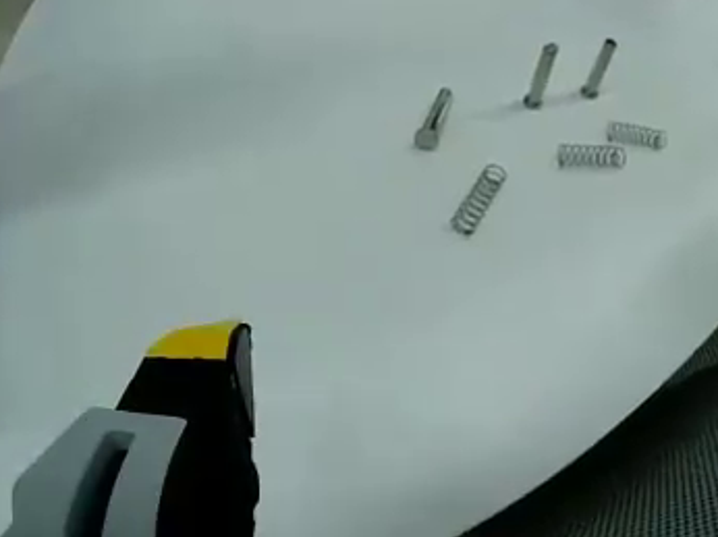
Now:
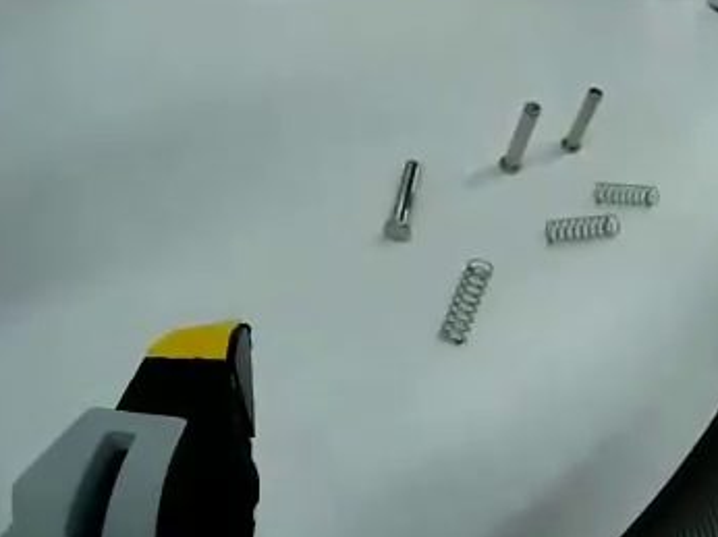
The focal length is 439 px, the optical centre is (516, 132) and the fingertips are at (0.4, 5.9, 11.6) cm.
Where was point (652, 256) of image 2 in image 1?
[658, 188]
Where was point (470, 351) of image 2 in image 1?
[478, 244]
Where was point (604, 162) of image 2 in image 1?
[619, 108]
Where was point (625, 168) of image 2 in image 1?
[638, 114]
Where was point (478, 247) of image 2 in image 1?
[495, 158]
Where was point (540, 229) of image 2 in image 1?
[553, 151]
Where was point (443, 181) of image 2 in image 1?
[470, 112]
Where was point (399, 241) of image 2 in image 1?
[425, 150]
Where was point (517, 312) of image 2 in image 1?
[526, 220]
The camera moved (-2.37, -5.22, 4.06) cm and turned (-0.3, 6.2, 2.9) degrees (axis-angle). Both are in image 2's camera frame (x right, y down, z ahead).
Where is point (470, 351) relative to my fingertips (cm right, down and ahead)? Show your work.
Match in image 1: (478, 244)
Lens distortion: too large to triangulate
Estimated depth ≈ 21.9 cm
Right of the camera ≈ -2.6 cm
Down from the camera ≈ 12.0 cm
Offset = (right, down, depth) - fingertips = (-2.6, 12.0, 21.9) - (0.4, 5.9, 11.6) = (-3.0, 6.1, 10.3) cm
Between the fingers? no
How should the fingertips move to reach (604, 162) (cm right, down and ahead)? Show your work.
Match in image 1: (619, 108)
Lens distortion: small
With the camera's turn undone = (619, 108) rotated by (0.3, -6.2, -2.9) degrees = (569, 102)
Shift in y = 102 - 162 = -60 px
Pixels from centre = 102 - 132 = -30 px
Depth = (focal length · move down - pixels from centre · move ahead) / shift = (439 · (-5.22) - (-30) · 4.06) / (-60) = (-2291.58 - (-121.8)) / (-60) = -2169.78 / (-60) = 36.2 cm
Right of the camera = (x - centre x) · depth / focal length = (604 - 516) · 36.2 / 439 = 7.3 cm
Down from the camera = (y - centre y) · depth / focal length = (162 - 132) · 36.2 / 439 = 2.5 cm
Offset = (right, down, depth) - fingertips = (7.3, 2.5, 36.2) - (0.4, 5.9, 11.6) = (6.9, -3.4, 24.6) cm
Between the fingers? no
